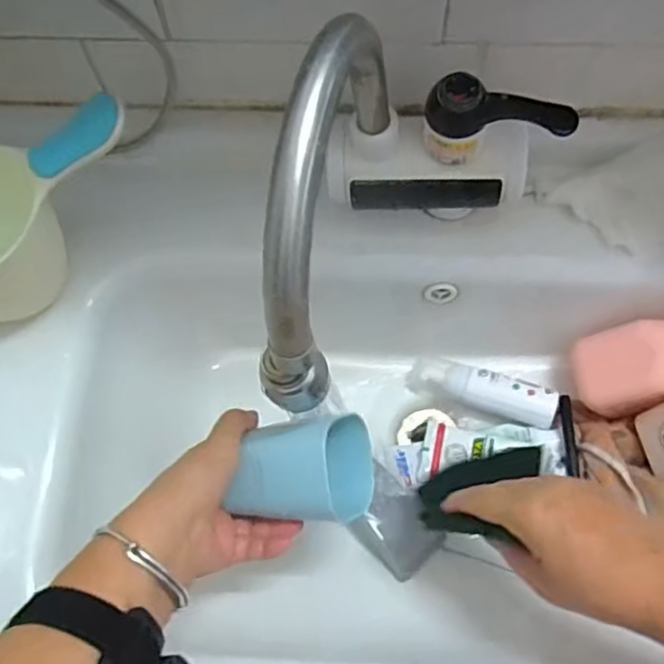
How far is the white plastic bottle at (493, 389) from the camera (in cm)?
59.0
